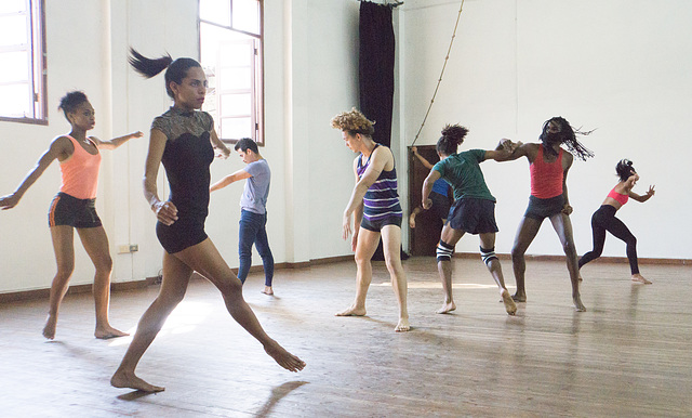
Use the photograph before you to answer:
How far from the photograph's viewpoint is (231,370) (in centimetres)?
324

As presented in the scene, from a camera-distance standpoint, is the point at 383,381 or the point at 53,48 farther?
the point at 53,48

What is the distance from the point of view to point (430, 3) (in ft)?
34.2

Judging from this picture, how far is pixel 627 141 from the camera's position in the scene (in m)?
8.86

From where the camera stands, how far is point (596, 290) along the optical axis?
6.15 m

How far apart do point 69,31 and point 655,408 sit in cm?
586

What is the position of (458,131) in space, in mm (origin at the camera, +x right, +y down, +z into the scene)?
(869, -595, 4793)

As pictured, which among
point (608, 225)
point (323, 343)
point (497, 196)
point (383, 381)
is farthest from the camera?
point (497, 196)

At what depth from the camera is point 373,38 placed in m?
9.85

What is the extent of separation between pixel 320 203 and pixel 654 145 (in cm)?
479

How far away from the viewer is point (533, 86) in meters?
9.55

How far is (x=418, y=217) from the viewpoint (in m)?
10.6

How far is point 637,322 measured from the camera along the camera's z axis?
4.48 metres

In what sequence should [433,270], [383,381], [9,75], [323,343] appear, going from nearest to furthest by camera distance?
[383,381]
[323,343]
[9,75]
[433,270]

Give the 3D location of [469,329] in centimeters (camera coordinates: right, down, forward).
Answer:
(85, 83, 427)

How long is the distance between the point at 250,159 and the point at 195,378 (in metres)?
3.09

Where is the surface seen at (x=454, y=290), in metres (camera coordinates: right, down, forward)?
(1.09, 0.82, 6.25)

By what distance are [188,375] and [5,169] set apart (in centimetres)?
351

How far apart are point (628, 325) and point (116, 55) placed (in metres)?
5.33

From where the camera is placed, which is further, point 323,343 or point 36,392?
point 323,343

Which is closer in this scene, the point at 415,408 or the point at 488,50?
the point at 415,408

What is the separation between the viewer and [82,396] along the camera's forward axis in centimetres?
280

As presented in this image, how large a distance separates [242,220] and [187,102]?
315cm
